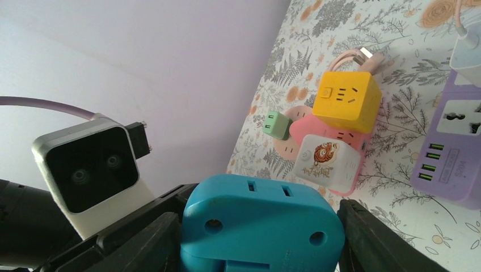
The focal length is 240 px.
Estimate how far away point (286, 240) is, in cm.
8.1
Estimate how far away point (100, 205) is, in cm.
14.5
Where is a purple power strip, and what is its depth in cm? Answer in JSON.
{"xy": [446, 178], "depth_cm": 22.0}
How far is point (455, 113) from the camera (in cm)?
23.1
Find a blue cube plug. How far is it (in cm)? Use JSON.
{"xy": [262, 225], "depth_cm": 7.9}
